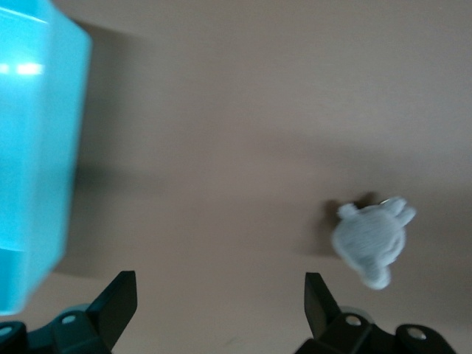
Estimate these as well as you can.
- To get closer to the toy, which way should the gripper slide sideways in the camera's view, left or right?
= right
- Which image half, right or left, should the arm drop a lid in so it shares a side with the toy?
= right
